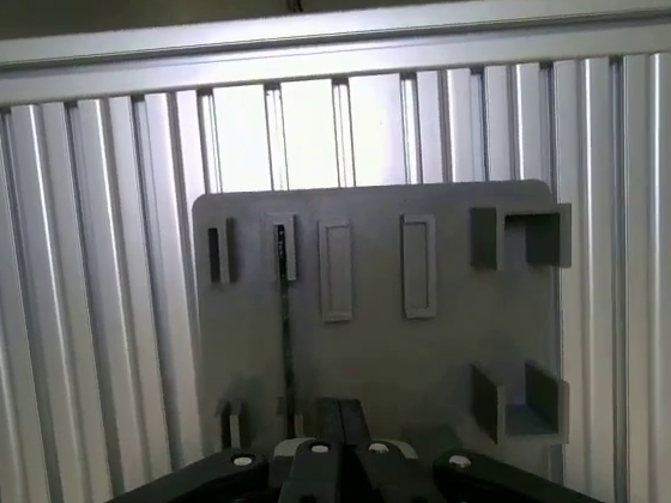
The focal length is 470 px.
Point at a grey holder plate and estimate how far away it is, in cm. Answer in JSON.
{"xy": [424, 319], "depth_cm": 27.6}
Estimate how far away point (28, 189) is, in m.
0.281
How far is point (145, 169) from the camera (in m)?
0.282
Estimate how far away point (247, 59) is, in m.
0.275
